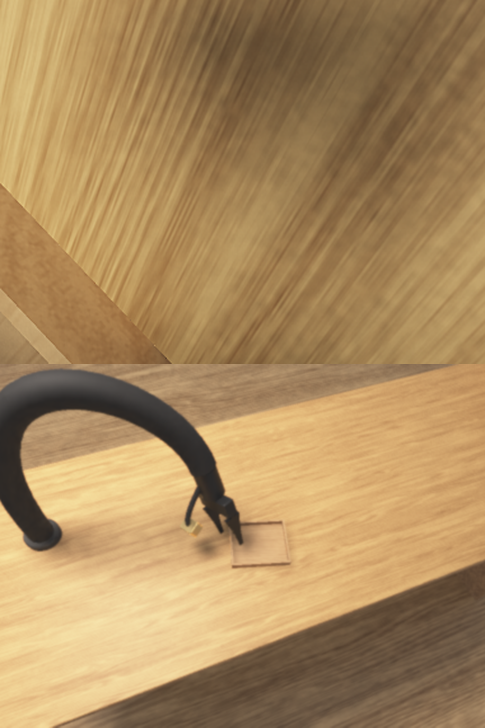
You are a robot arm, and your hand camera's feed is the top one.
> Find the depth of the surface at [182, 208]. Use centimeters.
Along the camera's viewing axis, the surface at [182, 208] is 9.9 centimeters out.
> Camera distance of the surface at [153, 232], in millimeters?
The distance from the camera to the surface at [153, 232] is 103 millimeters.
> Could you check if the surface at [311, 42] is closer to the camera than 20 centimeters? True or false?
True.
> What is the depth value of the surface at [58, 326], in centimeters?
The surface at [58, 326] sits 10.0 centimeters from the camera.
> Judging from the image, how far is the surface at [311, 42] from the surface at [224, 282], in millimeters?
The actual distance between the surface at [311, 42] and the surface at [224, 282] is close to 45 millimeters.
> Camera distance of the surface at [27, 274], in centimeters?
From where the picture was taken, the surface at [27, 274] is about 10.2 centimeters away.
